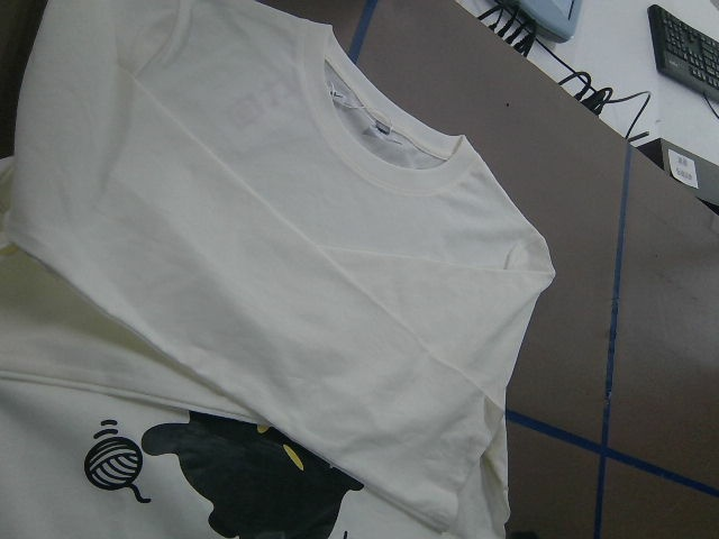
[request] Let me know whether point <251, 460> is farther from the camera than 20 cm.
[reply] yes
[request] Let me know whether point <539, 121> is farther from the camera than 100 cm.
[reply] no
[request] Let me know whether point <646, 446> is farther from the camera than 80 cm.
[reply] no
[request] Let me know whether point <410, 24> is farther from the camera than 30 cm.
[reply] yes
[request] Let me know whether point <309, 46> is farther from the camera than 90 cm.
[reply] no
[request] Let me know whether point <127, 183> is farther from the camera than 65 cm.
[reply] no
